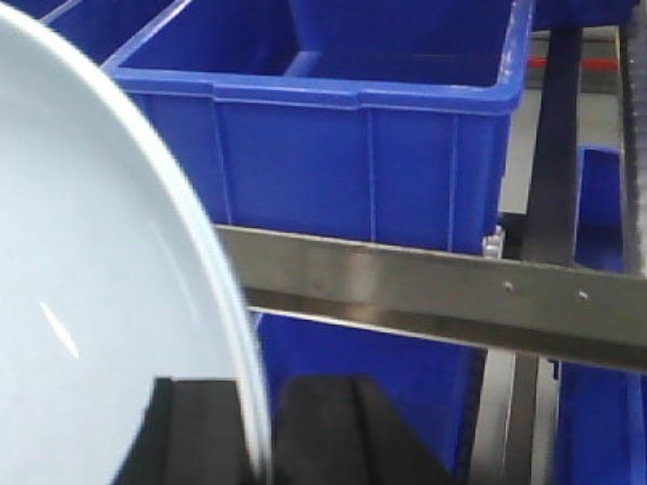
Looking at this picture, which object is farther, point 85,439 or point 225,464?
point 85,439

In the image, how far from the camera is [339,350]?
48.39 inches

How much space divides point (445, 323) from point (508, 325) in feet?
0.175

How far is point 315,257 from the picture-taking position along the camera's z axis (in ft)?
2.350

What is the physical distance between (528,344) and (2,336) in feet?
1.927

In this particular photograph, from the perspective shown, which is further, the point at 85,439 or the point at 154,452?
the point at 85,439

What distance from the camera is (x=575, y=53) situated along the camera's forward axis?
98.6 cm

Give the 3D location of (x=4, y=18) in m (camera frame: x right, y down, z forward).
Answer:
(-0.059, -0.041, 0.141)

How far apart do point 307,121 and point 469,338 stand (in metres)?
0.239

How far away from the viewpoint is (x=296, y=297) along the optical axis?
752 millimetres

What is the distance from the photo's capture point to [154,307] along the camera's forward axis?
150 mm

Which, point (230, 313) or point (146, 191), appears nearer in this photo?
point (230, 313)

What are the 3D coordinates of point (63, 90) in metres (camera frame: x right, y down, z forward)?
(-0.049, -0.029, 0.146)

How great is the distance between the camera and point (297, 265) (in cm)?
72.8

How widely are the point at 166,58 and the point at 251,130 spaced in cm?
16.6

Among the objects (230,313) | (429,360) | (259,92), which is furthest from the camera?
(429,360)

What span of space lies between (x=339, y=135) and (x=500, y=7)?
45.2 centimetres

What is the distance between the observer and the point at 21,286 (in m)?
0.162

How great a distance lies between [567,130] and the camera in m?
0.834

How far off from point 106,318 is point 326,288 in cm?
58.0

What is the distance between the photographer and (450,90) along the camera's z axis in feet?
1.987

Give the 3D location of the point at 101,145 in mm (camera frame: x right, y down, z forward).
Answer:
(-42, -19, 149)

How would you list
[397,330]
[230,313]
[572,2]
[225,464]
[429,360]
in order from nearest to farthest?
[225,464]
[230,313]
[397,330]
[572,2]
[429,360]
